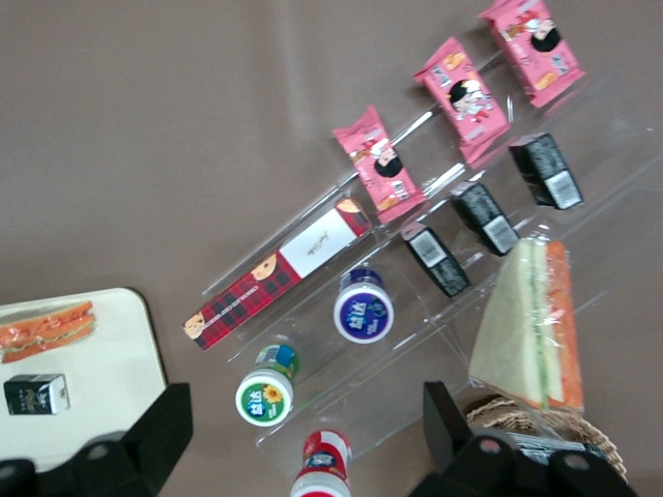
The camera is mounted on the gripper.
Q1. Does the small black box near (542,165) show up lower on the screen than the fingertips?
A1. No.

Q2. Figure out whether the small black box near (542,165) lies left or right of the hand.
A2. Looks like right.

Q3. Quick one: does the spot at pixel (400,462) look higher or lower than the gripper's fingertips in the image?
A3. The spot at pixel (400,462) is lower in the image.

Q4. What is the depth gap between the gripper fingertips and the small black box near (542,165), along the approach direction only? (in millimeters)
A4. 220 mm from the fingertips.

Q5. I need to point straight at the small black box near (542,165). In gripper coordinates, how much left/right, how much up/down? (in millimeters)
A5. You'd move 195 mm to the right and 102 mm up.

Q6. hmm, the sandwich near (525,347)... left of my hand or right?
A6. Right, that's it.

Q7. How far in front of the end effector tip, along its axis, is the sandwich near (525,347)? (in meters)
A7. Still 0.145 m.

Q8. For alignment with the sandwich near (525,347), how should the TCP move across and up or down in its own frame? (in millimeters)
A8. The sideways and vertical offset from the gripper's axis to the sandwich near (525,347) is 154 mm to the right and 41 mm down.

